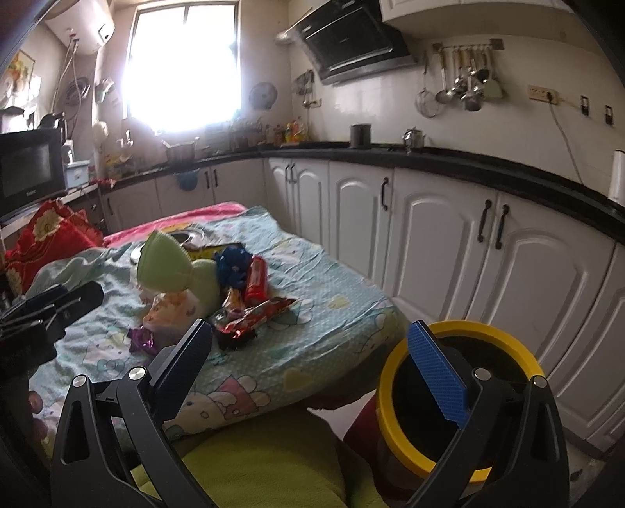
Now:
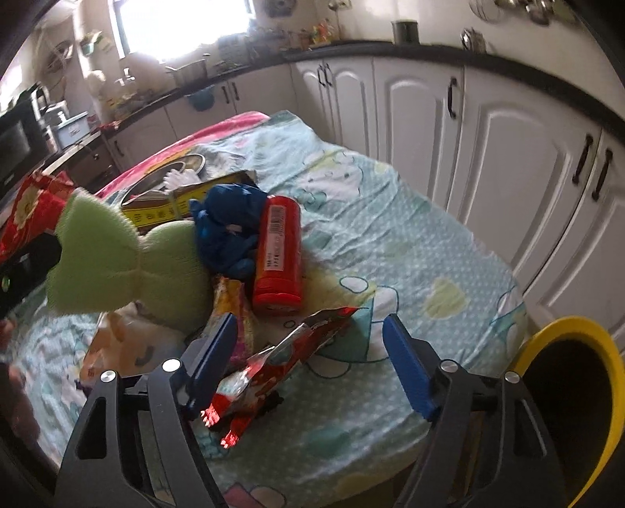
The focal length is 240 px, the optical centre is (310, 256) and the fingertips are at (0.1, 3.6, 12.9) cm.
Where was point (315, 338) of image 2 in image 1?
[274, 308]
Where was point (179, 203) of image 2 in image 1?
[204, 253]
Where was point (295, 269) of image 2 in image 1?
[265, 286]
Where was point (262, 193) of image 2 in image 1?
[249, 254]
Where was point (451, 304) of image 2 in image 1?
[341, 304]
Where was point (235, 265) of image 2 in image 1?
[236, 283]
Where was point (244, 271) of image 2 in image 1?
[240, 285]
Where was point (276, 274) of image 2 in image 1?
[256, 286]
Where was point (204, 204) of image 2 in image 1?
[222, 254]
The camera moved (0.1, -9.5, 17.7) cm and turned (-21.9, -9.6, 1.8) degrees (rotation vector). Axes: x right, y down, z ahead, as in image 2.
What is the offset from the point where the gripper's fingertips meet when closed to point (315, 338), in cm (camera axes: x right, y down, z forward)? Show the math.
Same point in image 1: (274, 308)
Lens distortion: small
With the camera's turn undone = (274, 308) rotated by (21.9, 9.6, -1.8) degrees = (315, 215)
Parallax in y = 215 - 338 = -123 px
Pixels from centre = 215 - 256 = -41 px
Depth = (focal length · move down - pixels from centre · move ahead) / parallax = (240 · (-9.5) - (-41) · 17.7) / (-123) = (-2280 - (-725.7)) / (-123) = -1554.3 / (-123) = 12.6 cm
Right of the camera ≈ 0.3 cm
Down from the camera ≈ 4.5 cm
From the fingertips = (right, down, depth) - fingertips = (0.3, 4.5, 12.6) - (0.1, 3.6, 12.9) = (0.2, 0.9, -0.3) cm
Between the fingers? yes
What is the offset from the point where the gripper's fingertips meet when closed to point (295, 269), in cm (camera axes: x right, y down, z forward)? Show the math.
Same point in image 1: (265, 286)
Lens distortion: small
With the camera's turn undone = (265, 286) rotated by (21.9, 9.6, -1.8) degrees = (305, 194)
Parallax in y = 194 - 269 = -75 px
Pixels from centre = 194 - 256 = -62 px
Depth = (focal length · move down - pixels from centre · move ahead) / parallax = (240 · (-9.5) - (-62) · 17.7) / (-75) = (-2280 - (-1097.4)) / (-75) = -1182.6 / (-75) = 15.8 cm
Right of the camera = (x - centre x) · depth / focal length = (295 - 310) · 15.8 / 240 = -1.0 cm
Down from the camera = (y - centre y) · depth / focal length = (269 - 256) · 15.8 / 240 = 0.9 cm
From the fingertips = (right, down, depth) - fingertips = (-1.0, 0.9, 15.8) - (0.1, 3.6, 12.9) = (-1.1, -2.7, 2.9) cm
Between the fingers? no
